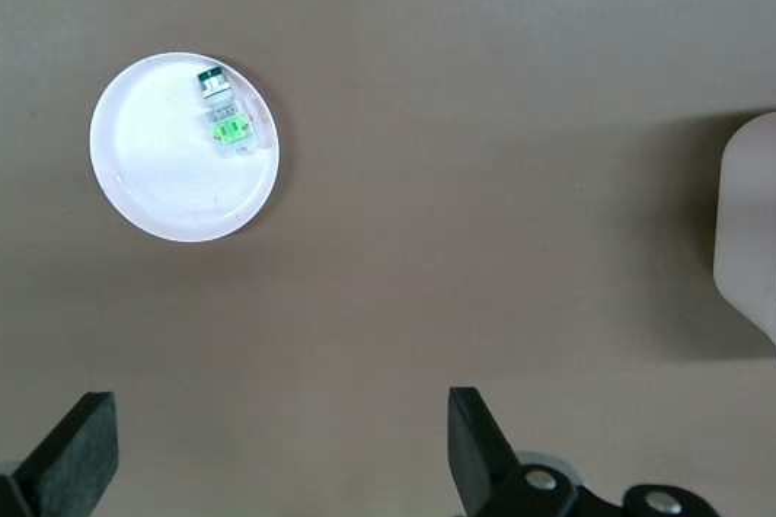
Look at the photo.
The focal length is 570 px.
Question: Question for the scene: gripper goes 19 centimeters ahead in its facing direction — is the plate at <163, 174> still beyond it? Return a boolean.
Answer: True

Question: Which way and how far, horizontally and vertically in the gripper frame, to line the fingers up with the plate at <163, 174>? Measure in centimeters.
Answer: The gripper should go 15.0 centimeters left and 4.1 centimeters up.

